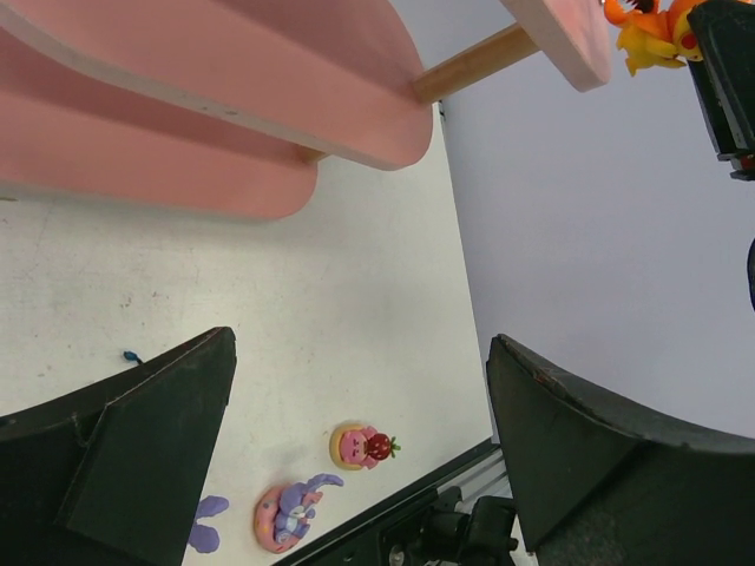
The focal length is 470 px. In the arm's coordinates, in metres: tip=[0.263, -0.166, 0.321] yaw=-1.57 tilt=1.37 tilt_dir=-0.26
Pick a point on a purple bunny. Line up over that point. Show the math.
Purple bunny: at (300, 498)
Spot straight below the gripper: (40, 401)
Gap right in the picture ≈ 0.216 m
Gap up in the picture ≈ -0.069 m
Picture right, in the arm's axes = (cos(yaw), sin(yaw)) = (cos(-1.57), sin(-1.57)) = (0.001, -1.000)
Picture up, in the arm's axes = (-sin(yaw), cos(yaw)) = (1.000, 0.001)
Move = gap right × picture right + gap up × picture up = 0.216 × (0.001, -1.000) + (-0.069) × (1.000, 0.001) = (-0.069, -0.216) m
Target = tip + move = (0.263, -0.166) + (-0.069, -0.216) = (0.194, -0.382) m
Length of the move = √((-0.069)² + (-0.216)²) = 0.227 m
Lined up before moving (within 0.02 m)? 0.227 ≥ 0.02, so no
